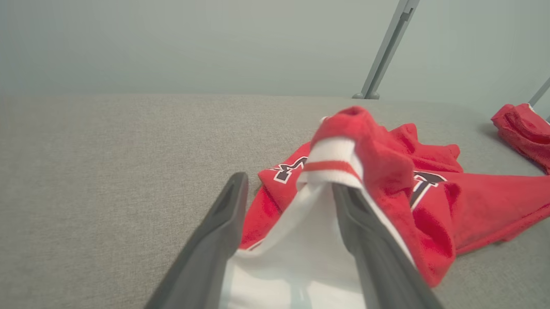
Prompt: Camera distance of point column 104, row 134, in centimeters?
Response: 26.5

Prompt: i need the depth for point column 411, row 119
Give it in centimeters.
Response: 42.6

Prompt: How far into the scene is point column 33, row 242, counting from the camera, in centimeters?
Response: 16.9

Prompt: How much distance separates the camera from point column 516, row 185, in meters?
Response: 0.225

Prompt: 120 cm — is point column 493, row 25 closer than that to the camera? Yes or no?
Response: yes

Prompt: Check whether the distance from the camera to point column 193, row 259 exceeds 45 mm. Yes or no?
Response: yes

